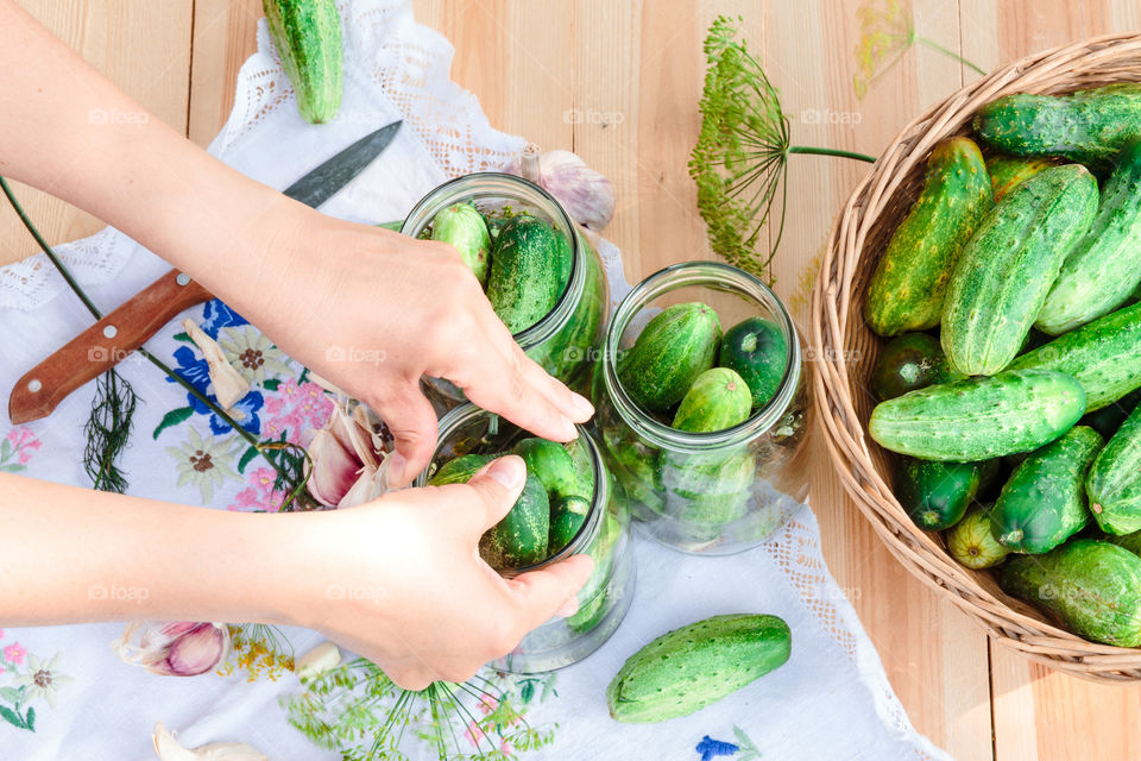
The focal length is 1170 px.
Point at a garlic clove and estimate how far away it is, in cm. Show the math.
Position in the image: (218, 368)
Endpoints: (188, 319), (238, 401)
Apparent size = √((238 - 188)² + (401 - 319)²) = 96 px
Actual size ≈ 4.8 cm
Depth = focal length × actual size / apparent size = 1170 × 4.8 / 96 = 58.5 cm
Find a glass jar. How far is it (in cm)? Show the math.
Position in the image: (704, 464)
Endpoints: (685, 264), (720, 552)
Apparent size = √((720 - 685)² + (552 - 264)²) = 290 px
Actual size ≈ 12.7 cm
Depth = focal length × actual size / apparent size = 1170 × 12.7 / 290 = 51.2 cm
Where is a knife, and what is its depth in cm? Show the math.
Position in the image: (165, 300)
Endpoints: (8, 414), (401, 121)
Apparent size = √((401 - 8)² + (414 - 121)²) = 490 px
Actual size ≈ 24.7 cm
Depth = focal length × actual size / apparent size = 1170 × 24.7 / 490 = 59.0 cm
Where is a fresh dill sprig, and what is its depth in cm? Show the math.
Position in the image: (742, 151)
Endpoints: (732, 20), (756, 275)
Apparent size = √((756 - 732)² + (275 - 20)²) = 256 px
Actual size ≈ 13.0 cm
Depth = focal length × actual size / apparent size = 1170 × 13.0 / 256 = 59.4 cm
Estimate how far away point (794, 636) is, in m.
0.569
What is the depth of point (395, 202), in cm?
61.3
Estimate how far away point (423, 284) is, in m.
0.447
